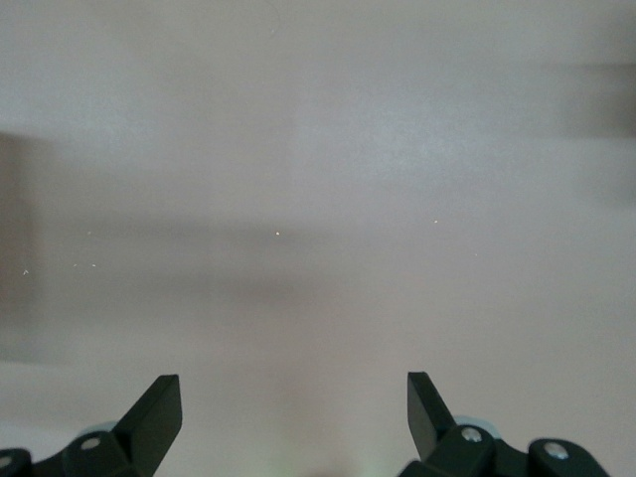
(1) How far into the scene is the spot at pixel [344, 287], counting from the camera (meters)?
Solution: Around 0.620 meters.
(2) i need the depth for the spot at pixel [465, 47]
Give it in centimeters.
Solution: Roughly 55.0 centimeters.
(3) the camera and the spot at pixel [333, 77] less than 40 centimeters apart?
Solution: Nope
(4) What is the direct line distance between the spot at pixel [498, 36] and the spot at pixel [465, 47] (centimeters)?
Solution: Looks like 4.7 centimeters.
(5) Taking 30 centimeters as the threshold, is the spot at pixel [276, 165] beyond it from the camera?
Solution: Yep
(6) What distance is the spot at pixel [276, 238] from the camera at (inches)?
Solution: 24.2 inches or so.
